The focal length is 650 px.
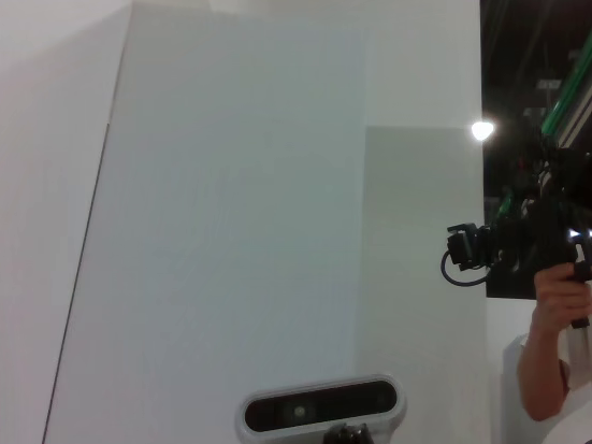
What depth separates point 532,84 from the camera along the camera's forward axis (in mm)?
4600

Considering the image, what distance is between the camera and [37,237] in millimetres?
798

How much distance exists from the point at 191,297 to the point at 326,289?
0.616 ft

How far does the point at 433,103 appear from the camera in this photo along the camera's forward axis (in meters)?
2.080

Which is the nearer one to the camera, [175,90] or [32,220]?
[32,220]

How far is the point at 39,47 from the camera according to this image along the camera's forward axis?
0.782m

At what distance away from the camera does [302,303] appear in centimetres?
91.5

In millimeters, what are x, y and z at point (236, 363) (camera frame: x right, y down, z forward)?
(-80, 192, 885)

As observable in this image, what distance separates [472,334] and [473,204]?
38.8 cm

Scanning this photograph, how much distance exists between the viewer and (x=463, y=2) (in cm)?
220.5

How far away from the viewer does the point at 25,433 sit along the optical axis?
0.798 meters

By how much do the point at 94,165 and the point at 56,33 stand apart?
0.194 metres

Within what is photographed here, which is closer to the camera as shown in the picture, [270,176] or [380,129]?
[270,176]

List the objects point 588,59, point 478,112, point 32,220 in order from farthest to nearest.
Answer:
point 588,59
point 478,112
point 32,220

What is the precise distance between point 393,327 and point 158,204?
1071 millimetres

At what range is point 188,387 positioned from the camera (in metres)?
0.872

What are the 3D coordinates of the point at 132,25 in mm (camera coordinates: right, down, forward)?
(-259, -312, 1048)
